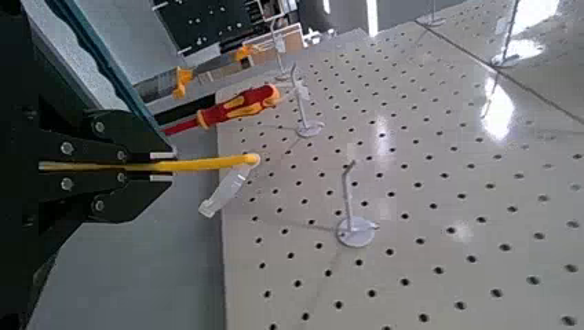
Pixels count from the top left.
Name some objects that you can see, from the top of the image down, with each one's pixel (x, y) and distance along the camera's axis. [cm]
clear plastic tag: [502, 25]; 46.6 cm
black perforated panel: [193, 25]; 438.0 cm
clear plastic tag: [280, 44]; 49.6 cm
orange-handled tool: [251, 102]; 34.7 cm

